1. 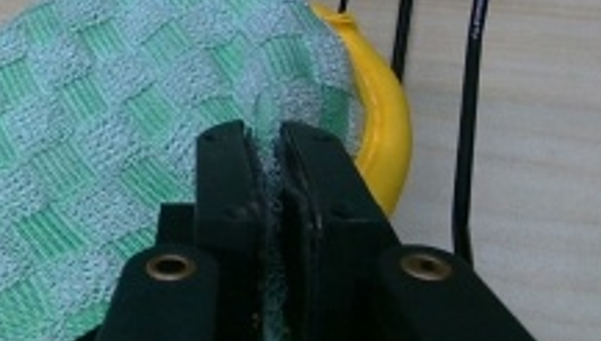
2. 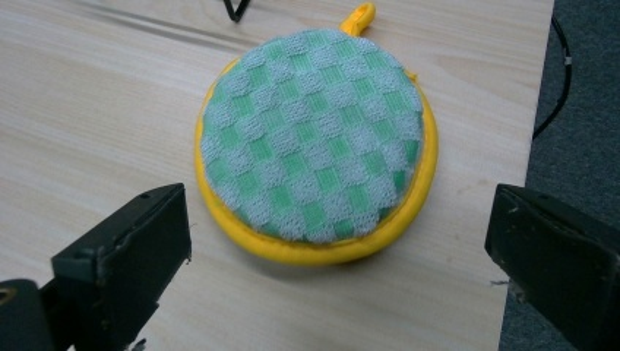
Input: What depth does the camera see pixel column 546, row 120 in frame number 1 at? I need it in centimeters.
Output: ~18.7 cm
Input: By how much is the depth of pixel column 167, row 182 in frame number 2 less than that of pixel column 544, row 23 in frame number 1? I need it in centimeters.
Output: 3.1 cm
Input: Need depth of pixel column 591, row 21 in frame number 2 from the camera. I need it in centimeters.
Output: ~96.0 cm
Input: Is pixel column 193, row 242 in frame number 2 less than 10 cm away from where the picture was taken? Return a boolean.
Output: false
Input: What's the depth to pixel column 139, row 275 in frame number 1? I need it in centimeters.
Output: ~6.9 cm
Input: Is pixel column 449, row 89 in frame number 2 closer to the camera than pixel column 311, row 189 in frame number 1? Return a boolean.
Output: false
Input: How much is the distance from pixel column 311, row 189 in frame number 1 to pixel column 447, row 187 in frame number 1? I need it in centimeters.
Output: ~10.3 cm
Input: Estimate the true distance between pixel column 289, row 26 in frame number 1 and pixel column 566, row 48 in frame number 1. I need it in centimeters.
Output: ~11.3 cm
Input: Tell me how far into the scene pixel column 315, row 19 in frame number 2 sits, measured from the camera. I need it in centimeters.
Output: ~19.8 cm
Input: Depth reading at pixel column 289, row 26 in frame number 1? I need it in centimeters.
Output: ~12.1 cm
